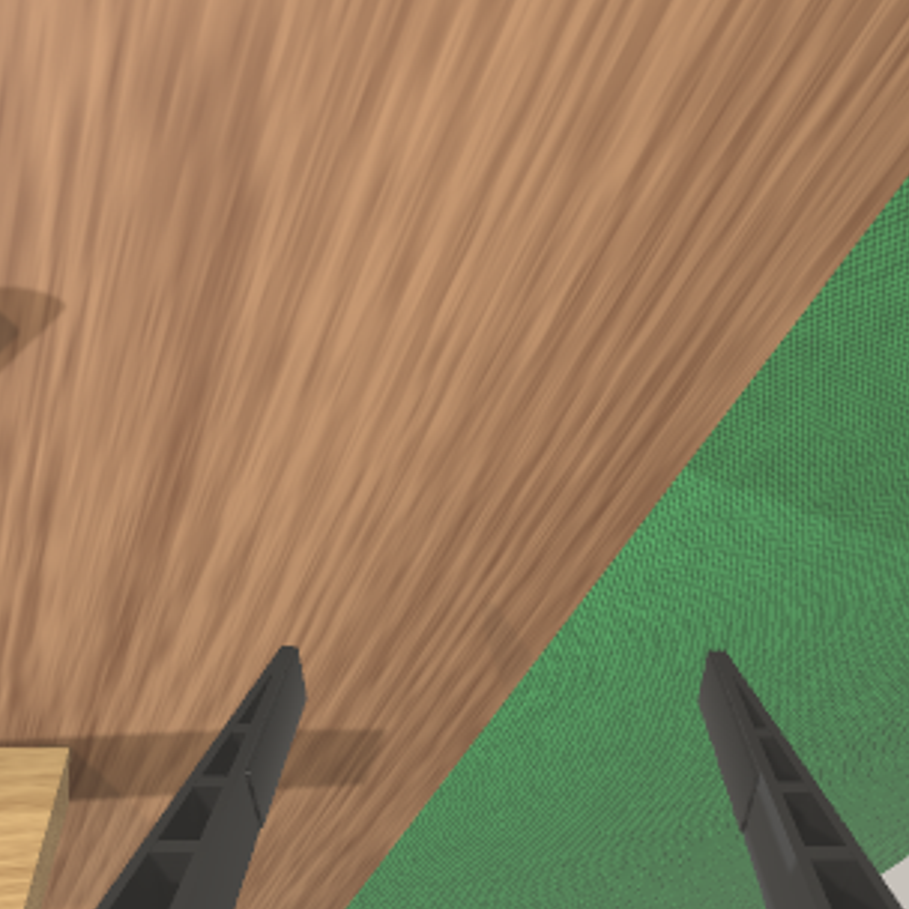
Q: Does the end effector need a leftward or rightward shift to align with the point at [653, 455]? Tell me briefly.
A: Hmm, right.
Q: Along the direction of approach, how far does the point at [653, 455] lie ahead of the tips? Tell me briefly.
A: Looks like 0.134 metres.
Q: The point at [336, 476] — how far ahead of the fingertips along the approach axis? Tell me briefly.
A: Something like 0.103 metres.
Q: Give the lateral move that would center the gripper on the point at [336, 476]. Tell me briefly.
A: Close to 0.061 metres to the left.
